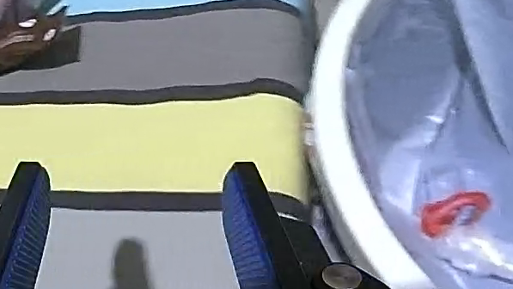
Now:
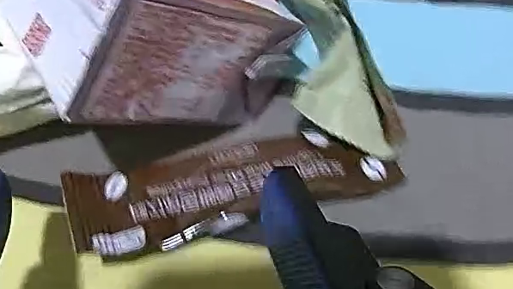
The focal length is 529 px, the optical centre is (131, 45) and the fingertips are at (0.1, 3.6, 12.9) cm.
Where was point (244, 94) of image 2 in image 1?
[15, 7]
